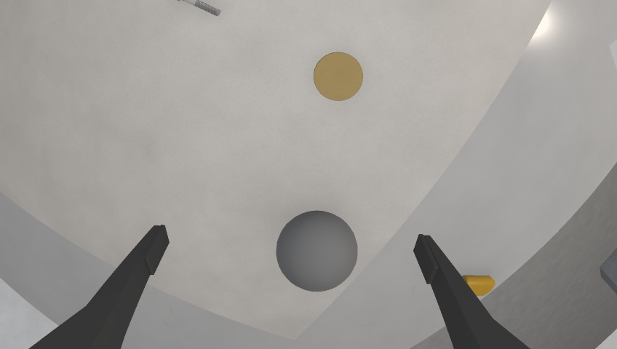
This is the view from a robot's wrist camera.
is the USB stick at column 479, row 283 behind the coin at column 337, row 76 depth-wise
Yes.
Tell me how far into the scene the ball at column 316, row 251 sits, measured from the camera.
4.7 inches.
How much farther into the scene does the point at column 614, row 119 lie than the bolt at column 204, row 6?
1.3 inches.
depth of the point at column 268, row 198
5.8 inches.
